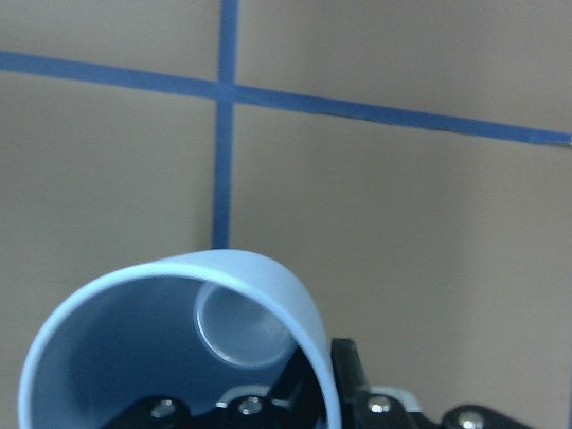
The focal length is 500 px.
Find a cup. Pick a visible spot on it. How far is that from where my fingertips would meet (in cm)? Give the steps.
Where the fingertips would meet: pixel (320, 373), depth ≈ 15.9 cm
Cup: pixel (188, 327), depth ≈ 20.7 cm
Ahead = object depth − fingertip depth = 20.7 − 15.9 = 4.8 cm
Right of the fingertips ≈ -5.2 cm
Down from the fingertips ≈ -0.7 cm
Total distance = √(ahead² + right² + down²) = √(4.8² + (-5.2)² + (-0.7)²) = 7.1 cm
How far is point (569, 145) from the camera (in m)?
0.315
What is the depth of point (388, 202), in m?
0.295
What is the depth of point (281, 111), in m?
0.281
